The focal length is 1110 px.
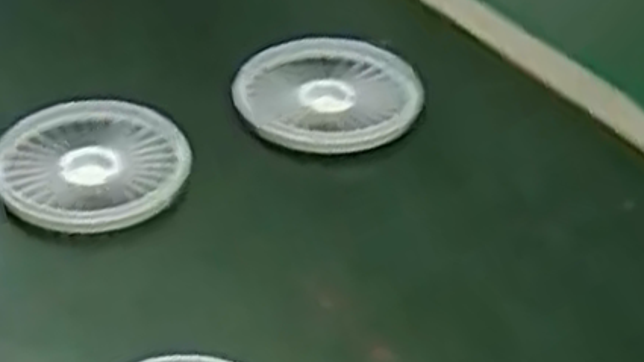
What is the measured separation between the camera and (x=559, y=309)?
1.518ft

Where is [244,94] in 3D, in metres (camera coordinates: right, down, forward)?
(-0.040, -0.044, 0.578)

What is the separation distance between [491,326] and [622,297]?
55 mm

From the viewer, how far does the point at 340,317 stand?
0.453 meters

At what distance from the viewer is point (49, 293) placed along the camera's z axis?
1.517ft

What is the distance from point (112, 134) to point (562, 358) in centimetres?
23.1

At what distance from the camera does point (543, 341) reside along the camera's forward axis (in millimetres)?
451

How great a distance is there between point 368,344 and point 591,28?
2.303 ft

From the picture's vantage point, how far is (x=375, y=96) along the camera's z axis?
0.561m

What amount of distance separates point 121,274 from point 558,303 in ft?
0.589

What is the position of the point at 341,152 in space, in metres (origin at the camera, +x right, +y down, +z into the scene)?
(0.009, -0.014, 0.545)

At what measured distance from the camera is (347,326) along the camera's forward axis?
17.74 inches

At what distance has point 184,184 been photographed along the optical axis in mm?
504

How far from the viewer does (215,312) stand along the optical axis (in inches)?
17.53

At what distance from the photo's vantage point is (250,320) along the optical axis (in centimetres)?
44.8

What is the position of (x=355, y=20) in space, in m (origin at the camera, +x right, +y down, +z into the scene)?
(0.018, -0.092, 0.658)
